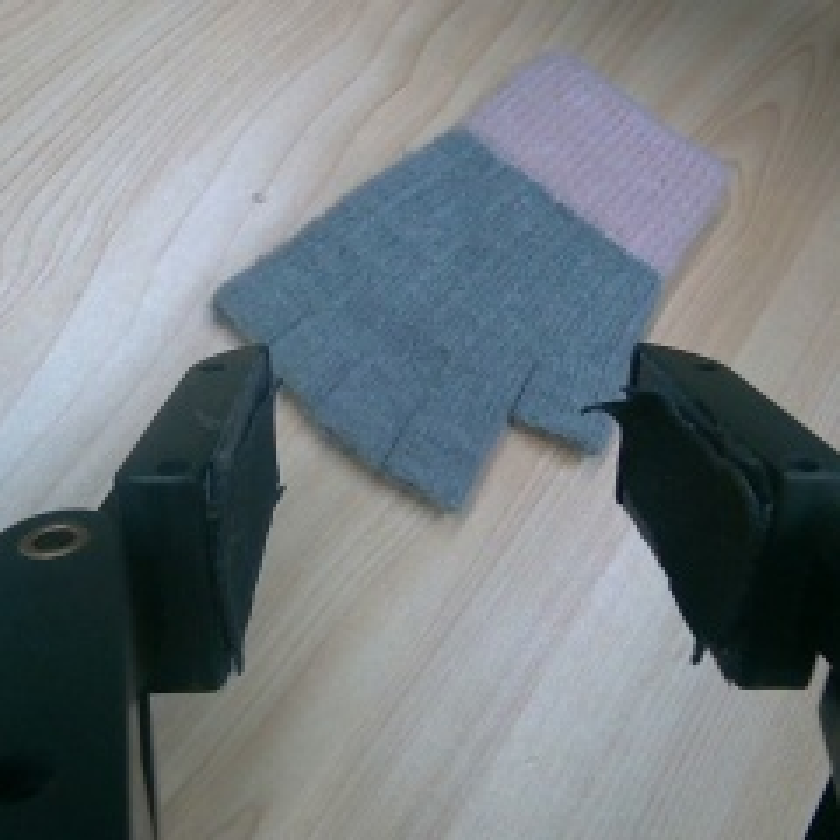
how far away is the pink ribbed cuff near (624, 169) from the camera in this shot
roughly 26.6 centimetres
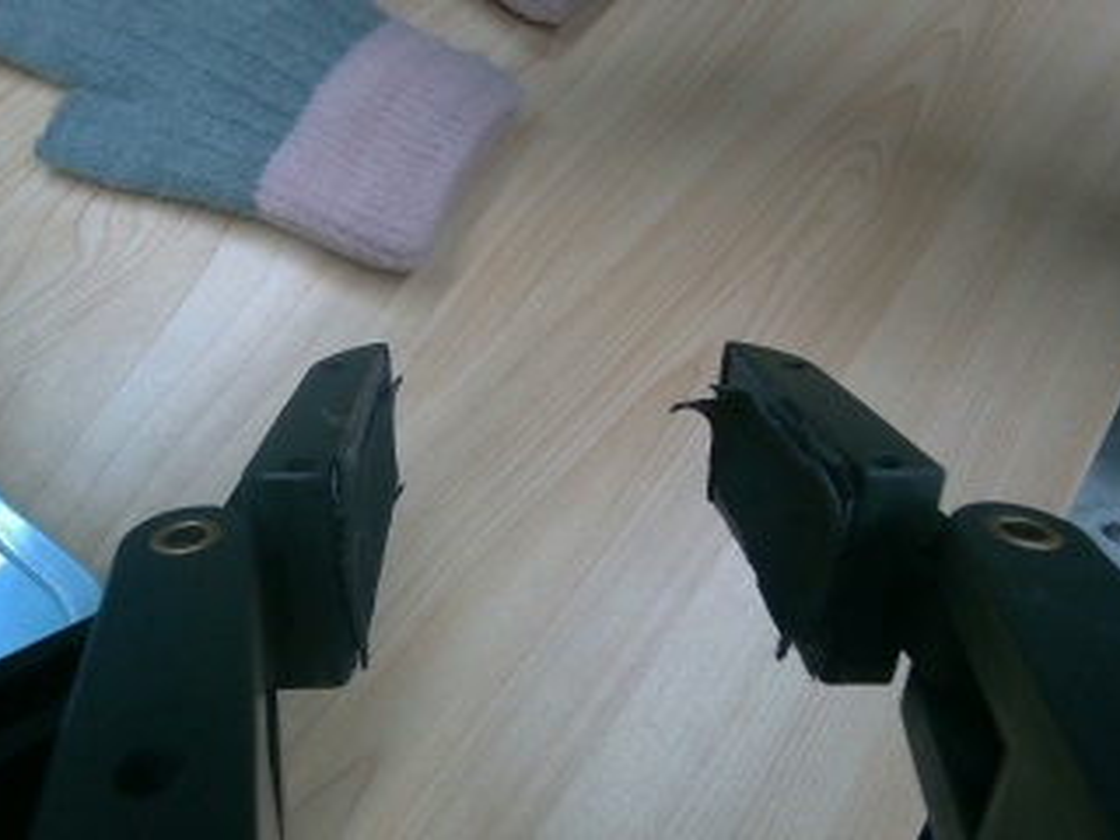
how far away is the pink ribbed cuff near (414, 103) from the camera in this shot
roughly 23.1 centimetres
